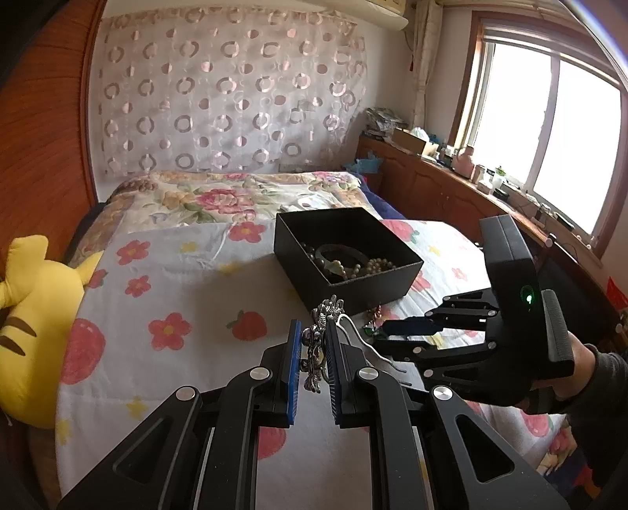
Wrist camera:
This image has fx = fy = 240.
the surface at 471,110 to the surface at 415,172 dist (m): 0.86
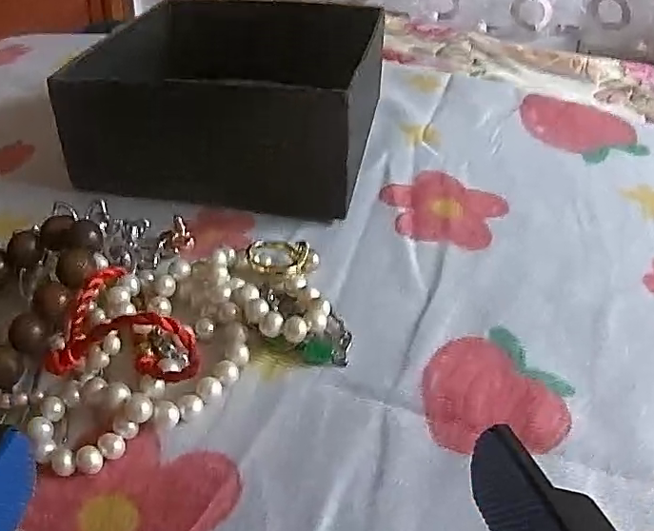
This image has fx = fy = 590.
the surface at 156,379 to the surface at 107,521 dist (m): 0.04
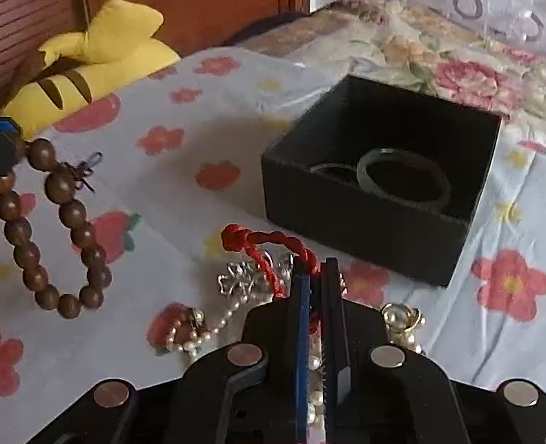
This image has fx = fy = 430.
the surface at 133,63 to the surface at 395,177 dist (m): 0.57
